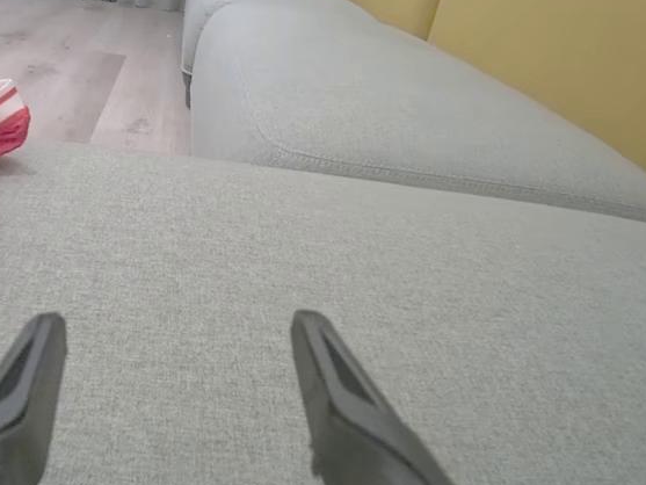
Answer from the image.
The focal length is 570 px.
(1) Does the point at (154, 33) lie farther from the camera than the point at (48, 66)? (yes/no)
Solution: Yes.
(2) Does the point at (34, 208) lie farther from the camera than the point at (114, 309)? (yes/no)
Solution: Yes.
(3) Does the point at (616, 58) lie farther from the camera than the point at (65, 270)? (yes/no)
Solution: Yes.
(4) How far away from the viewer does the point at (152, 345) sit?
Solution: Maybe 0.221m.
